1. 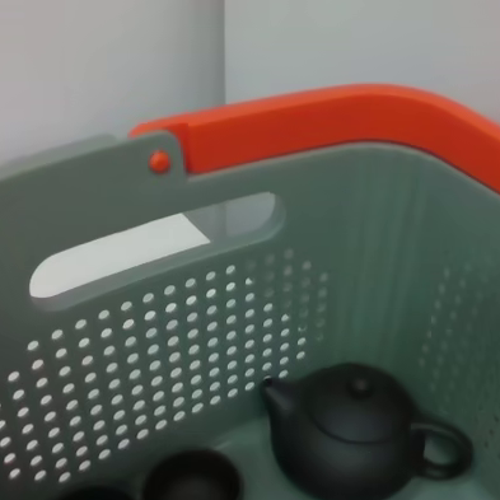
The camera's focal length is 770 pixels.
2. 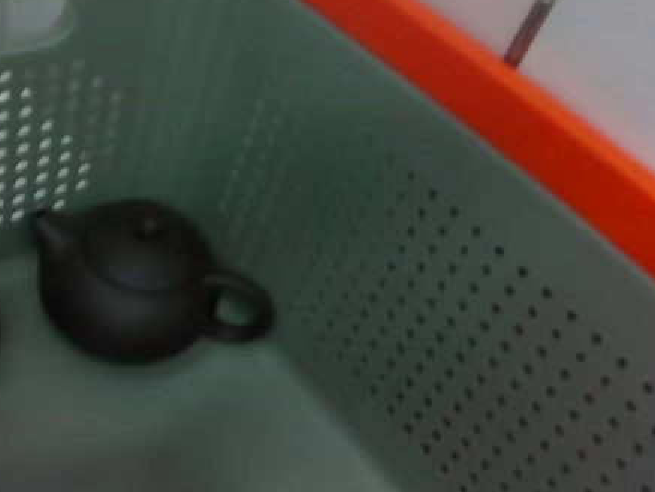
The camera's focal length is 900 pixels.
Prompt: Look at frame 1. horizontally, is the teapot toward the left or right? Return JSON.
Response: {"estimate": "right"}

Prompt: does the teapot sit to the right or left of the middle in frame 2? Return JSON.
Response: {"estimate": "left"}

